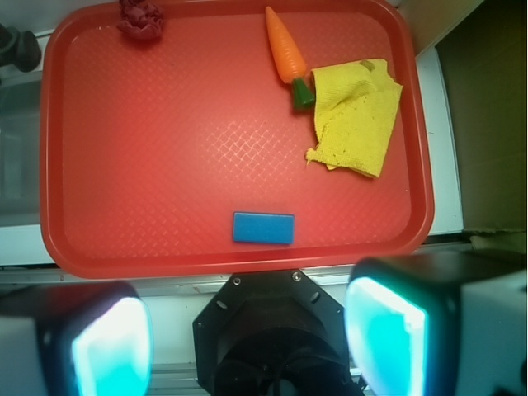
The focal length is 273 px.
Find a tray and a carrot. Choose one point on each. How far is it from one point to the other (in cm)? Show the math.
Tray: at (49, 165), depth ≈ 27.8 cm
Carrot: at (286, 49), depth ≈ 27.7 cm
Offset across the image ≈ 27.9 cm
Depth offset = 27.8 - 27.7 = 0.1 cm
Straight-line distance = √(offset across the image² + depth offset²) = √(27.9² + 0.1²) = 27.9 cm
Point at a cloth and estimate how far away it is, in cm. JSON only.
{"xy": [355, 120], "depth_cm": 27.9}
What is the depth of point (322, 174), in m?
0.289
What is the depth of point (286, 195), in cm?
28.8
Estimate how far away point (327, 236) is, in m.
0.286
